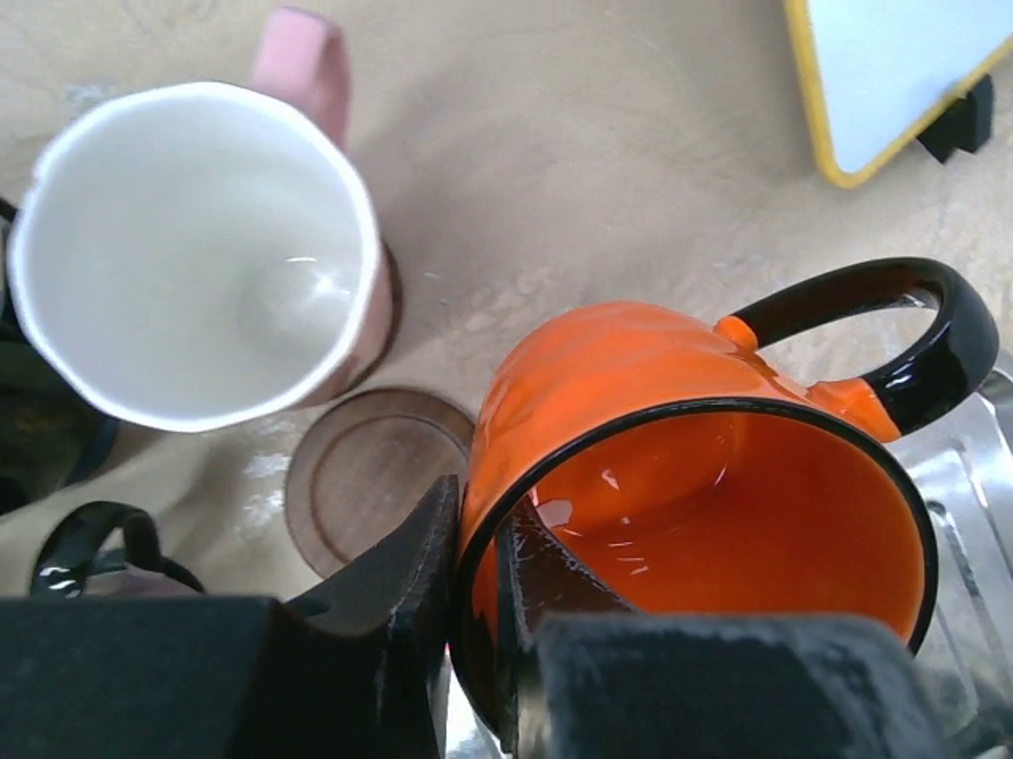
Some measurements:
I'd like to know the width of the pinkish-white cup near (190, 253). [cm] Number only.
8.4
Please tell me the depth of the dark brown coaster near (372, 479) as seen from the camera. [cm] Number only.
25.9
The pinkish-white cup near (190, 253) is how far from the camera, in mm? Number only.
200
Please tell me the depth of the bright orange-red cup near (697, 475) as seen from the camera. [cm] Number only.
17.6
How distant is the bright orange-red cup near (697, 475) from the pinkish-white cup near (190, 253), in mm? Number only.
174
